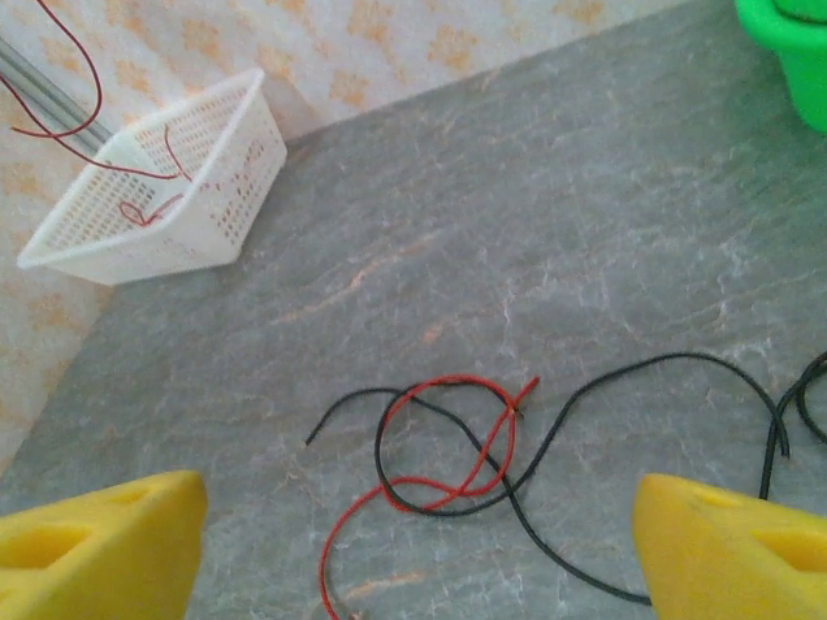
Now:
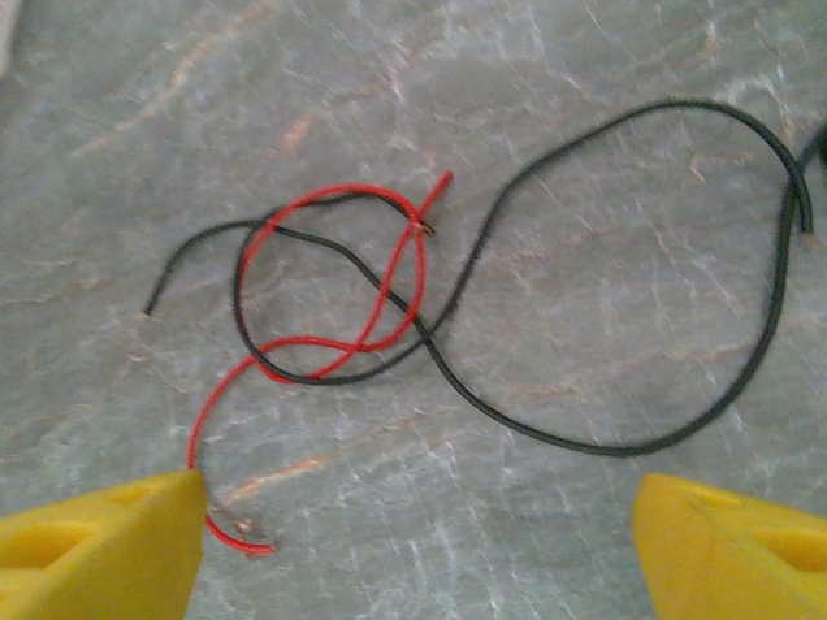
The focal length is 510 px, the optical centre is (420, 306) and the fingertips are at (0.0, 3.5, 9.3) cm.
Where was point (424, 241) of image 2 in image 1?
[515, 422]
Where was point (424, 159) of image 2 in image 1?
[521, 365]
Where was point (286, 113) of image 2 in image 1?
[427, 318]
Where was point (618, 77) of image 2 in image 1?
[659, 329]
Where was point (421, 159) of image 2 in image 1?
[519, 364]
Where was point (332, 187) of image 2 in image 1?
[454, 375]
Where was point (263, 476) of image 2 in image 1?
[375, 581]
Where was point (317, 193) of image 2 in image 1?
[444, 377]
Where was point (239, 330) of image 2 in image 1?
[376, 466]
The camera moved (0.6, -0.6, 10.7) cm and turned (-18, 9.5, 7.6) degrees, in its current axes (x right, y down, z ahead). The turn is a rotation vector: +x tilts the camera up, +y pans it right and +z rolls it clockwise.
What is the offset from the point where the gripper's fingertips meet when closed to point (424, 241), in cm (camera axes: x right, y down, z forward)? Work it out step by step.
Match in image 1: (515, 422)
Lens distortion: small, but the parallax is too slight for a reliable depth
Depth: about 22.5 cm
Right of the camera = (x - centre x) * depth / focal length = (424 - 420) * 22.5 / 510 = 0.2 cm
Down from the camera = (y - centre y) * depth / focal length = (241 - 306) * 22.5 / 510 = -2.9 cm
Offset = (right, down, depth) - fingertips = (0.2, -2.9, 22.5) - (0.0, 3.5, 9.3) = (0.2, -6.4, 13.2) cm
Between the fingers? no
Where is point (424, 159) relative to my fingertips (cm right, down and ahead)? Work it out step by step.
Match in image 1: (521, 365)
Lens distortion: small, but the parallax is too slight for a reliable depth
Depth: about 23.5 cm
Right of the camera = (x - centre x) * depth / focal length = (424 - 420) * 23.5 / 510 = 0.2 cm
Down from the camera = (y - centre y) * depth / focal length = (159 - 306) * 23.5 / 510 = -6.8 cm
Offset = (right, down, depth) - fingertips = (0.2, -6.8, 23.5) - (0.0, 3.5, 9.3) = (0.2, -10.3, 14.2) cm
Between the fingers? no
